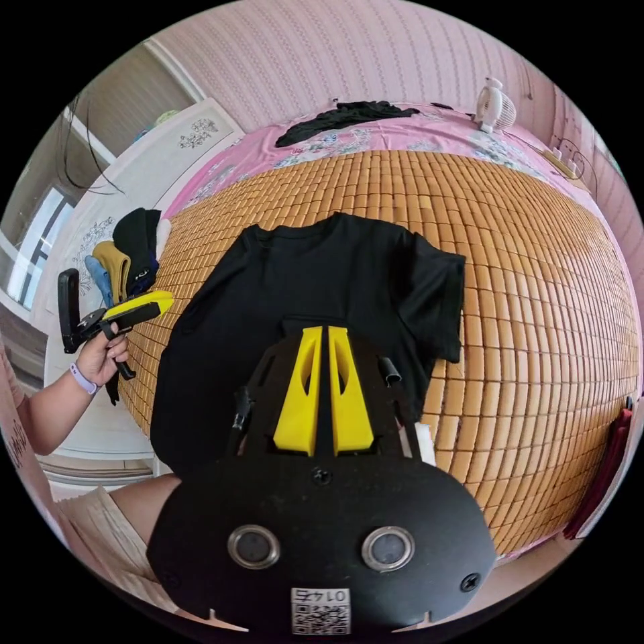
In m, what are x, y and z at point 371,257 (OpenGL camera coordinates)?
(0.069, 0.103, -0.254)

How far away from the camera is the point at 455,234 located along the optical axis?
0.225 meters

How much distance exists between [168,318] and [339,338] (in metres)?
0.474

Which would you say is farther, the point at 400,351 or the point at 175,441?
the point at 175,441

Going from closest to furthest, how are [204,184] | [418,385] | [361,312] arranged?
1. [418,385]
2. [361,312]
3. [204,184]

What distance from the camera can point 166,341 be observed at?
343 millimetres

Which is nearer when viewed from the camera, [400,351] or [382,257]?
[400,351]

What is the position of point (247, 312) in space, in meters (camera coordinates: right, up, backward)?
(-0.120, 0.027, -0.287)

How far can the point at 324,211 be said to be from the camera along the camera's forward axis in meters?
0.323

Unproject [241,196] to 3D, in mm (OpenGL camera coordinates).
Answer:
(-242, 393, -451)

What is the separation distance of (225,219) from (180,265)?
18.2cm

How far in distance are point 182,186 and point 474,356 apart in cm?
152.7

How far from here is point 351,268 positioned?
0.259 metres

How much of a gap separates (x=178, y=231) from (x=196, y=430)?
743 millimetres

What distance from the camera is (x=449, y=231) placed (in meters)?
0.230

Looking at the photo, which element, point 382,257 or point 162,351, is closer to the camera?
point 382,257

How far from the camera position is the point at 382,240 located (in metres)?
0.254

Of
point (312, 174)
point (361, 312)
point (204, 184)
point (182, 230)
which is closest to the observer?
point (361, 312)

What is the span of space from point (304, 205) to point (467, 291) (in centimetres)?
34.1

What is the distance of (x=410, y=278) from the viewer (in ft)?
0.689

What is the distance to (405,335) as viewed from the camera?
0.206 meters

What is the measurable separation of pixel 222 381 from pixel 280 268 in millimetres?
201

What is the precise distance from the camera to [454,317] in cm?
19.2
